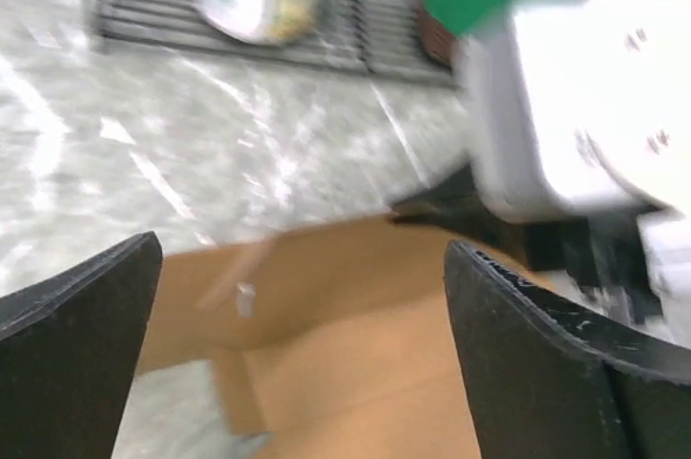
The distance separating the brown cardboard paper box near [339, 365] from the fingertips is 7.4 in.
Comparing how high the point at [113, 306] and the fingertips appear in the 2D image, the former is lower.
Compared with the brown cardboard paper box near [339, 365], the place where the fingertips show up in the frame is higher.
